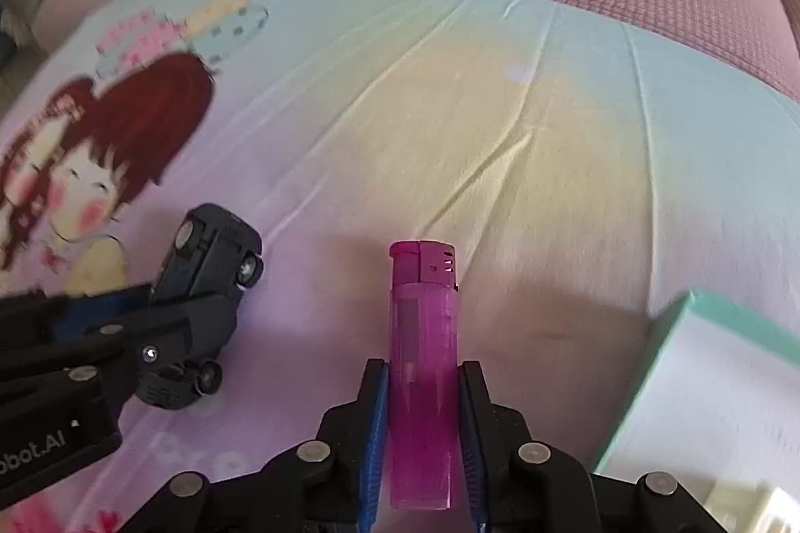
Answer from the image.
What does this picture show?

A black gripper holds a pink lighter over a pastel cloth printed with cartoon figures, with a small black toy car held by another gripper at the left and a white, green-edged object at the right.

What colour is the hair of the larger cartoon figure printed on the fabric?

Dark reddish brown

Tell me the distance between the camera and the translucent pink lighter located at [421, 348]. Report lengths in m.

0.115

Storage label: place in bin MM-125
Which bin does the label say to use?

The label says to use bin MM-125.

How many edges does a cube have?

A cube has 12 edges.

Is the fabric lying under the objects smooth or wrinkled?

Wrinkled

Tell me if the translucent pink lighter located at [421, 348] would slide into a 0.047 metres opening without touching the sides.

Yes.

